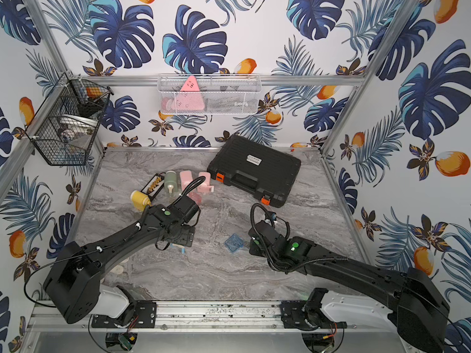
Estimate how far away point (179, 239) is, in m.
0.755
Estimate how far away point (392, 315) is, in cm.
48.2
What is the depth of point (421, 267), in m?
0.706
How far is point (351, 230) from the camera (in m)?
0.979
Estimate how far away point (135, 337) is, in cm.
72.6
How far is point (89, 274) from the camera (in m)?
0.414
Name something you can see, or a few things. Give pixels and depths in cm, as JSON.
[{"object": "blue transparent tray", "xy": [233, 242], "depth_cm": 92.1}, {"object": "green pencil sharpener", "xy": [171, 185], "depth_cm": 101.9}, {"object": "black yellow small box", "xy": [154, 186], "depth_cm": 107.3}, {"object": "black plastic tool case", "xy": [276, 174], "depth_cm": 104.9}]
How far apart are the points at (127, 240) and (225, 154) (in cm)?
72.5
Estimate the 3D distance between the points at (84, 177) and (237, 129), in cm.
78.7
